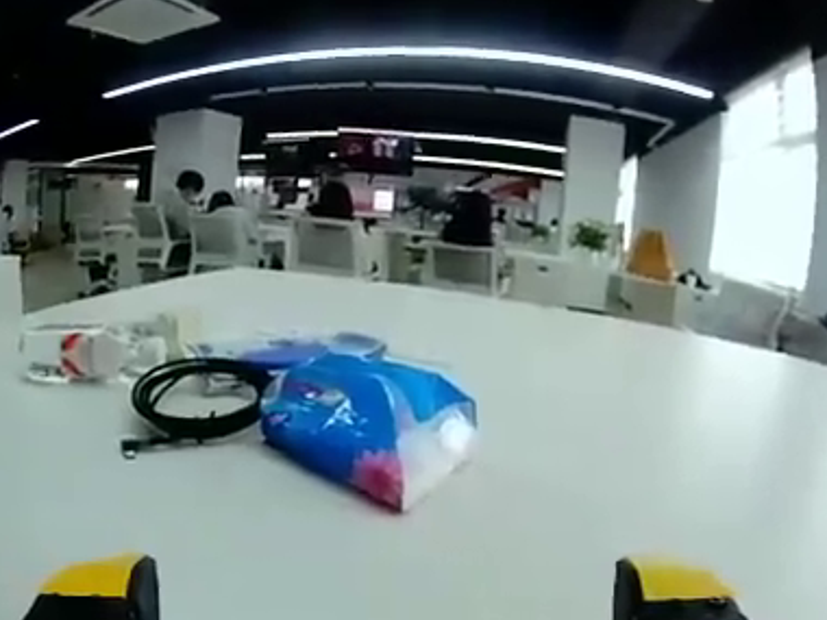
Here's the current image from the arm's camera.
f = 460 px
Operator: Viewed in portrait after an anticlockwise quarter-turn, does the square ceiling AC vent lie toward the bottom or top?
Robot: bottom
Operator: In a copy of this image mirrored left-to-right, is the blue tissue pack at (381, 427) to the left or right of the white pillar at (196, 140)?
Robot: left
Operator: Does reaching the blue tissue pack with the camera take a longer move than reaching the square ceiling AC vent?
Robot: no
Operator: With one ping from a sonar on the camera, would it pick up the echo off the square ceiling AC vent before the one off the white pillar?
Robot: yes
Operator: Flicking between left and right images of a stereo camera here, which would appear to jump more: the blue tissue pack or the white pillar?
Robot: the blue tissue pack
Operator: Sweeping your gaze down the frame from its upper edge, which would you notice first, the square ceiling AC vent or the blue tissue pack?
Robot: the square ceiling AC vent
